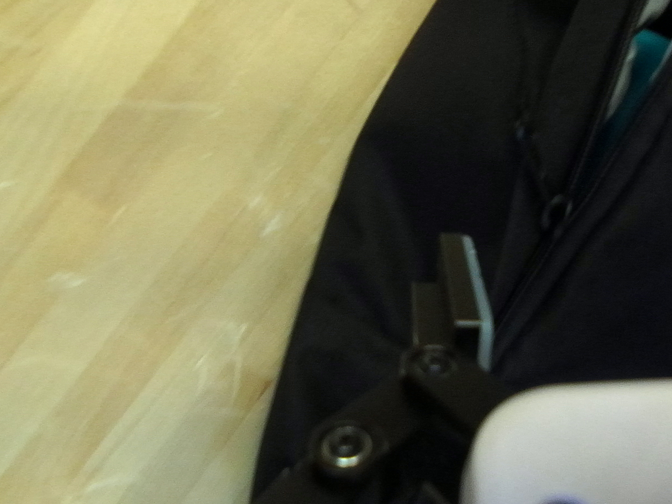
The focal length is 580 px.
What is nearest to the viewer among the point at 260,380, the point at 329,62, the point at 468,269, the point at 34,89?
the point at 468,269

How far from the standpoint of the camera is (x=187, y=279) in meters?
0.28

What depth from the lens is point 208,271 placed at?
0.941 ft

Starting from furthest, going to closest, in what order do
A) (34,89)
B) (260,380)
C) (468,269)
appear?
1. (260,380)
2. (34,89)
3. (468,269)

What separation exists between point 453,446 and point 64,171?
0.21 metres

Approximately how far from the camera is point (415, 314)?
124 mm

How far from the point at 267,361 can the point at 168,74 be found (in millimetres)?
150

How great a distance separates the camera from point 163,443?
11.99 inches

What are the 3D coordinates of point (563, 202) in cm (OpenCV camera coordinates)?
(9.2, -2.0, 22.7)

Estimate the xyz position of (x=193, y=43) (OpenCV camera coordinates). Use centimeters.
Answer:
(-5.9, -8.8, 25.5)

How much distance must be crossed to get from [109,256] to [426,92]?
16.2cm

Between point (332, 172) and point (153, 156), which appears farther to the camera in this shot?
point (332, 172)

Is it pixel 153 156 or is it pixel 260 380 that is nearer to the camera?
pixel 153 156

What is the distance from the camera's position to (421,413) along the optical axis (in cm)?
9.9

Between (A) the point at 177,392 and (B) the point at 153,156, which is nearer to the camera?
(B) the point at 153,156

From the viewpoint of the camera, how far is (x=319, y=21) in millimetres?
271

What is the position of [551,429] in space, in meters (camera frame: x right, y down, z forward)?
(0.027, 0.023, 0.071)

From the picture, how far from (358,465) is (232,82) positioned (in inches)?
8.30

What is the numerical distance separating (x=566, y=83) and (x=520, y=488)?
0.20 m

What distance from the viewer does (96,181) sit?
257 millimetres

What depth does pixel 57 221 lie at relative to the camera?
0.26m

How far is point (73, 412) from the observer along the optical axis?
0.927 ft

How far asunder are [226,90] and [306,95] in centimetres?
3.8
